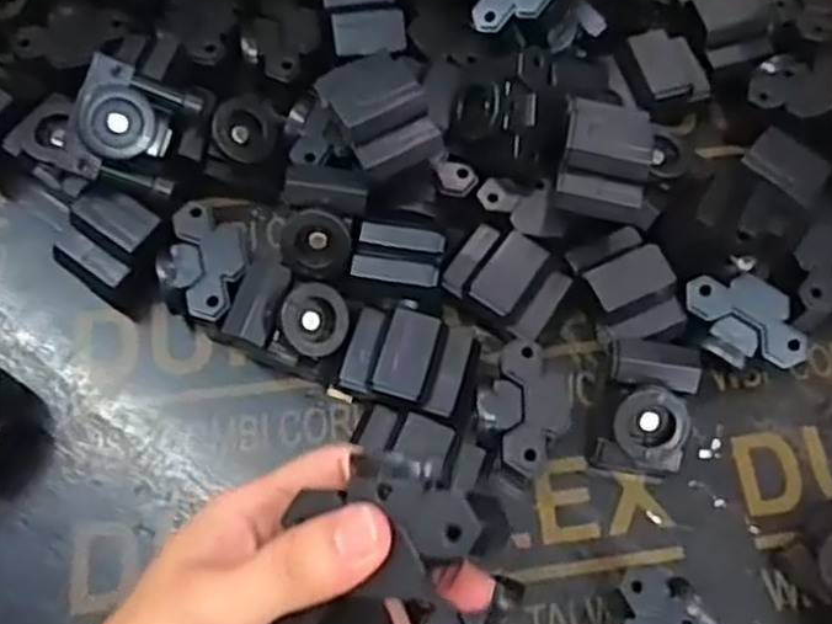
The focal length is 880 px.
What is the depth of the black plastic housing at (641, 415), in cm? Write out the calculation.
Opposite edges: (657, 341), (637, 473)
Real size: about 5.9 cm
Size in pixels = sqrt((657 - 637)^2 + (473 - 341)^2) = 134 px
Distance = focal length * real size / size in pixels = 880 * 5.9 / 134 = 38.7 cm
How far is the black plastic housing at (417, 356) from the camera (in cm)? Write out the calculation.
Opposite edges: (354, 328), (476, 369)
Real size: about 5.6 cm
Size in pixels = sqrt((476 - 354)^2 + (369 - 328)^2) = 129 px
Distance = focal length * real size / size in pixels = 880 * 5.6 / 129 = 38.2 cm
